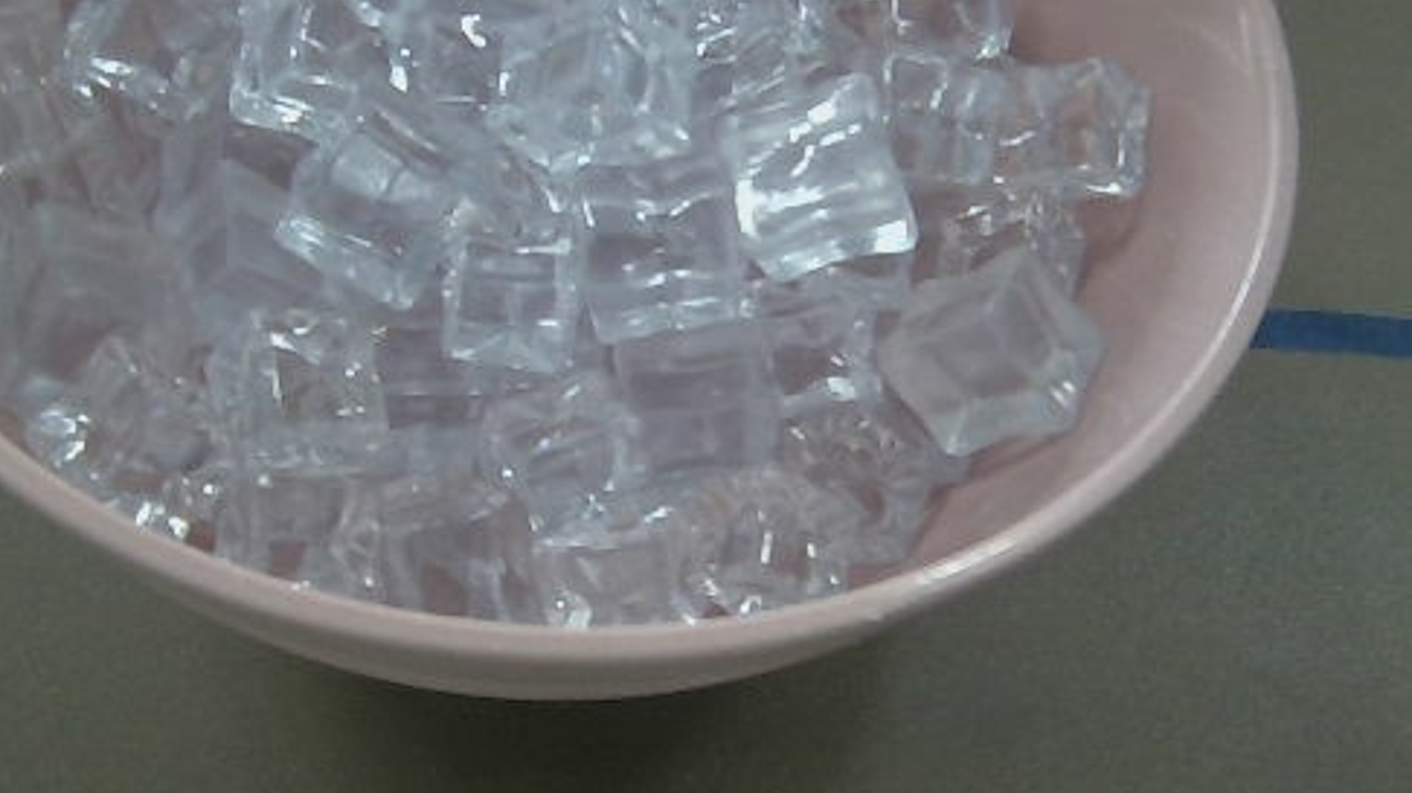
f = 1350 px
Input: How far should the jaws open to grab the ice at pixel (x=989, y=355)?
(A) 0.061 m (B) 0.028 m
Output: (B)
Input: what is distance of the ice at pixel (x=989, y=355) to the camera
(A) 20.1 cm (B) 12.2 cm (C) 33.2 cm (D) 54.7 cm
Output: (A)
